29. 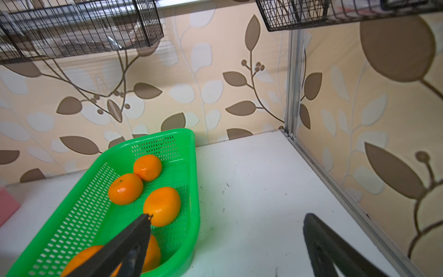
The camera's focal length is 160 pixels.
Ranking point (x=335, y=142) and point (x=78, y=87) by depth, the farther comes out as point (x=78, y=87).
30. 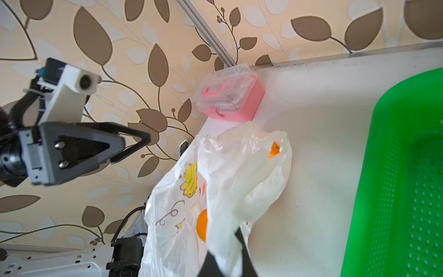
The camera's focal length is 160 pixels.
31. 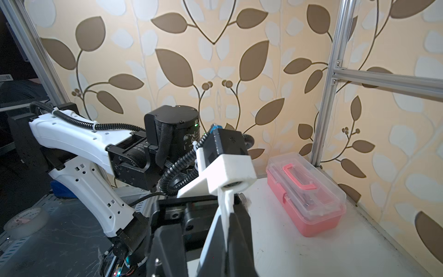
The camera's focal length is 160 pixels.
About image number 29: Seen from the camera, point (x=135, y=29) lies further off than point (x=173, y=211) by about 6.1 cm.
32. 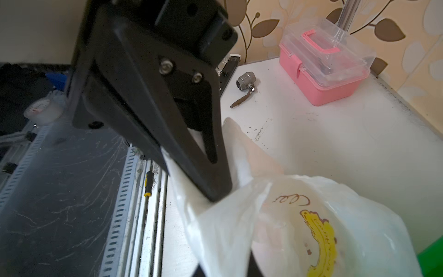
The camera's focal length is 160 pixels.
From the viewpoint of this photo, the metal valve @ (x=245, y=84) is 53.1 cm away.
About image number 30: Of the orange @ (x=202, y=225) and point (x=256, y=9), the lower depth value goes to the orange @ (x=202, y=225).
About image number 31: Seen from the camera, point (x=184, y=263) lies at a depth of 9.1 cm.
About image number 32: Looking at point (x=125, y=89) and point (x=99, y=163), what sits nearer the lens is point (x=125, y=89).
